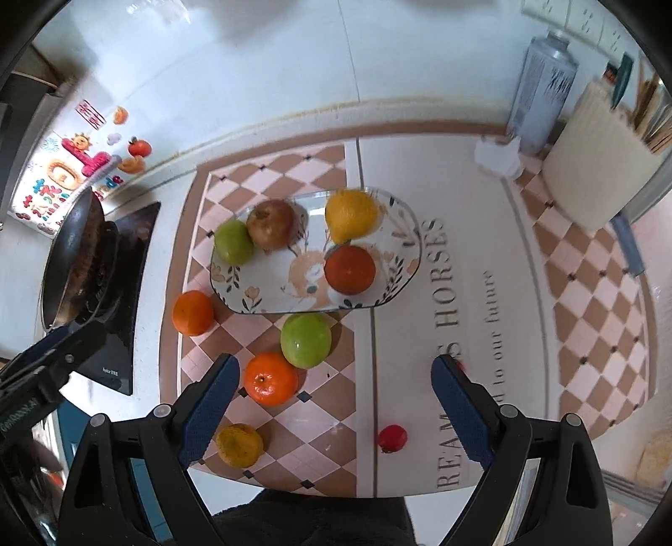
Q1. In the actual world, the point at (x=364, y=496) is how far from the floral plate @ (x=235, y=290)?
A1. 32.0 centimetres

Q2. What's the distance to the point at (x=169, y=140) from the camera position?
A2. 38.4 centimetres

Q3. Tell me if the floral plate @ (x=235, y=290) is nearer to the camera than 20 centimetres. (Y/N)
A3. N

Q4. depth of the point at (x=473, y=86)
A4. 29.3 centimetres

